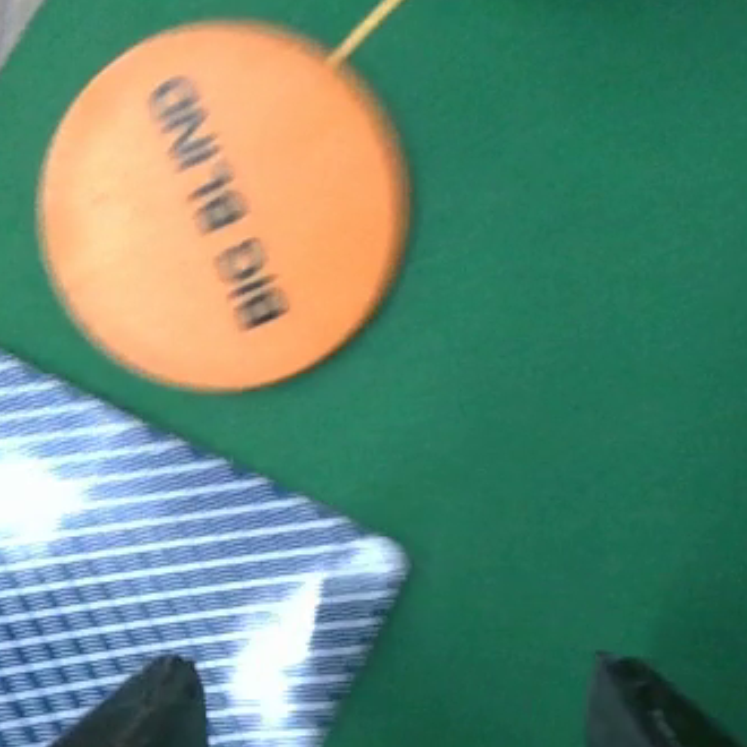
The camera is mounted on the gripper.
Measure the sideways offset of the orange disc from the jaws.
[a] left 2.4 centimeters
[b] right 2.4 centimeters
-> [a]
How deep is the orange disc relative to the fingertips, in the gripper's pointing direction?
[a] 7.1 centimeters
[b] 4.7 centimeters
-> [b]
